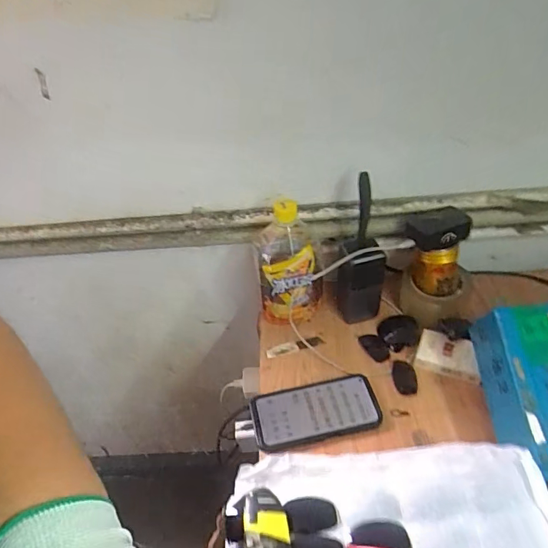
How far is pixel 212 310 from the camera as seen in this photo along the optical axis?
0.869m

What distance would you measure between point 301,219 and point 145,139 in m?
0.244

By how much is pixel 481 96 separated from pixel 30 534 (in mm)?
645

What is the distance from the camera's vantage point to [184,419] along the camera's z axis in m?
1.143

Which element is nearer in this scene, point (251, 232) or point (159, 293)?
point (251, 232)

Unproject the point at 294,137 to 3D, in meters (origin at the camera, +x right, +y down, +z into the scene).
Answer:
(0.030, -0.194, 0.687)

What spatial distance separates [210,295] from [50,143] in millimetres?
341

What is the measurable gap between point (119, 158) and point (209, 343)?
1.378 feet

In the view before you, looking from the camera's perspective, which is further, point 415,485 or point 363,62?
point 363,62

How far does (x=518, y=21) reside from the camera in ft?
1.660

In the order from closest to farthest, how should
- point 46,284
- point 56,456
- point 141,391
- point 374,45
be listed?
point 56,456
point 374,45
point 46,284
point 141,391

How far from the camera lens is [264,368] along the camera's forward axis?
675mm

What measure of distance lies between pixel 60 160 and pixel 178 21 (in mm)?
278

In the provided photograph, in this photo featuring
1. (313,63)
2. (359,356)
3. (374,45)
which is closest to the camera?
(374,45)

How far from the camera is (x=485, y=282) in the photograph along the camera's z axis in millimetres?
782

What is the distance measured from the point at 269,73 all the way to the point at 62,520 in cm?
56.0

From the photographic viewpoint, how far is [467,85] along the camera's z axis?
23.03 inches

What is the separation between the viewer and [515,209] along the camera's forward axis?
0.699m

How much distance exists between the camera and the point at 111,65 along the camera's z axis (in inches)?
22.97

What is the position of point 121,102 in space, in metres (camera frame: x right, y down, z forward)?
(-0.197, -0.219, 0.620)

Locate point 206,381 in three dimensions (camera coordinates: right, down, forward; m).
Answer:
(-0.152, 0.244, 1.034)

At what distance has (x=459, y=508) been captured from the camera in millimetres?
400

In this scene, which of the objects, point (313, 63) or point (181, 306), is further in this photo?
point (181, 306)
